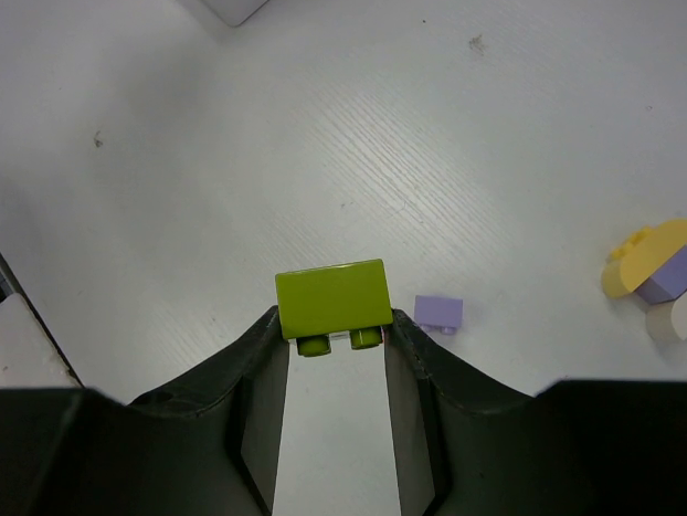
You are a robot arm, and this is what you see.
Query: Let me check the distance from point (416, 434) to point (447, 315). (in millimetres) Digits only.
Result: 218
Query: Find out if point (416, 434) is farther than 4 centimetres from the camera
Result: yes
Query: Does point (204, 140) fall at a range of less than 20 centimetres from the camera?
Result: no
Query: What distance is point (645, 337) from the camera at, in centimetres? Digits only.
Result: 29.5
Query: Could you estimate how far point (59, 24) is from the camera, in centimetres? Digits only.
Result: 45.0
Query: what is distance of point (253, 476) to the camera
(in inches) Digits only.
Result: 3.4
